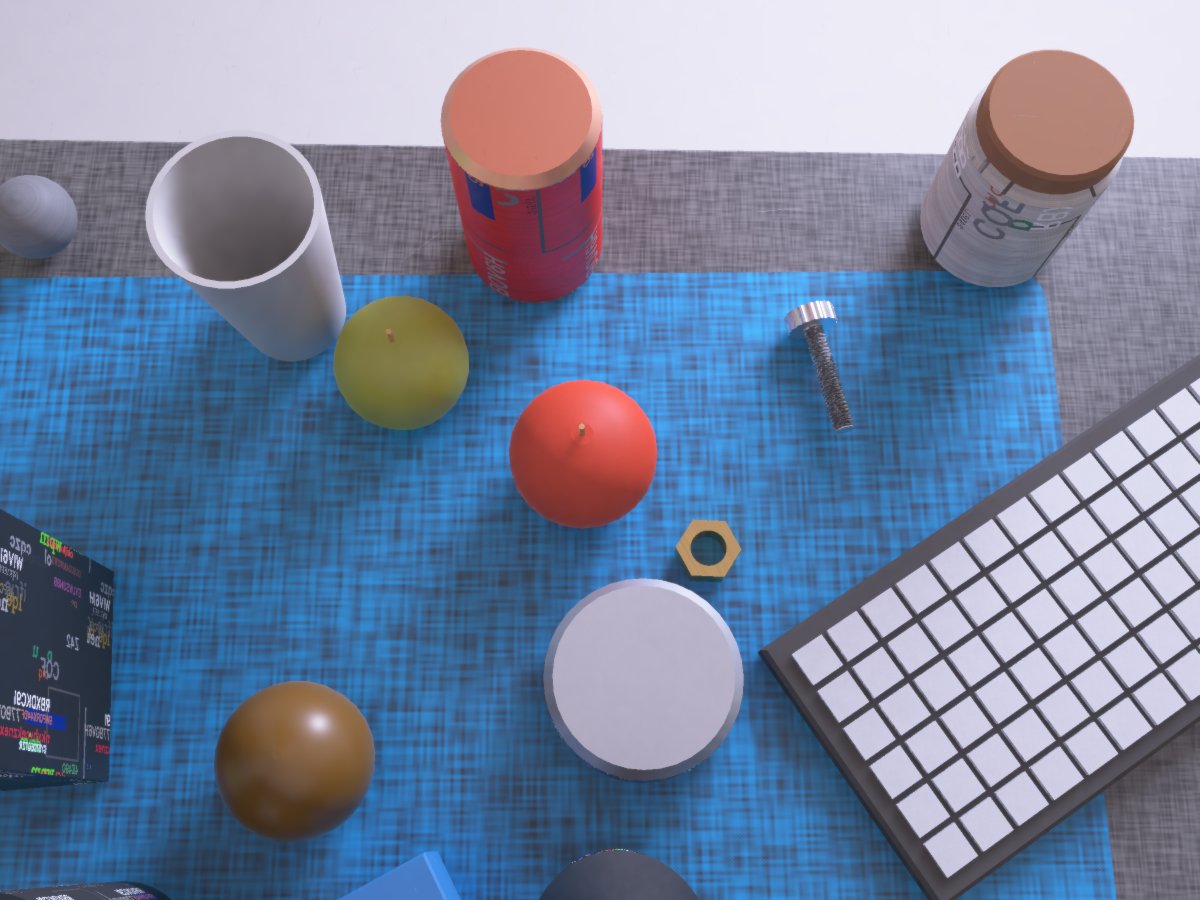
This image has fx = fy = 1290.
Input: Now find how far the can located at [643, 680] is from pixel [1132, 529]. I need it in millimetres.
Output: 233 millimetres.
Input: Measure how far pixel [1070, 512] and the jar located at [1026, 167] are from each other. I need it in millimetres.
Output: 159 millimetres.
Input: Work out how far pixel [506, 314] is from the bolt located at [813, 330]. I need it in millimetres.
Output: 148 millimetres.
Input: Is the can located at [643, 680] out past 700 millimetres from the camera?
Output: Nope.
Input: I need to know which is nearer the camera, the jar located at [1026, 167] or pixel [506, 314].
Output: The jar located at [1026, 167].
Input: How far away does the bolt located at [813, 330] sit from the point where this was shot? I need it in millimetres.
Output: 611 millimetres.
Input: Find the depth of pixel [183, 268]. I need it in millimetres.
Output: 540 millimetres.
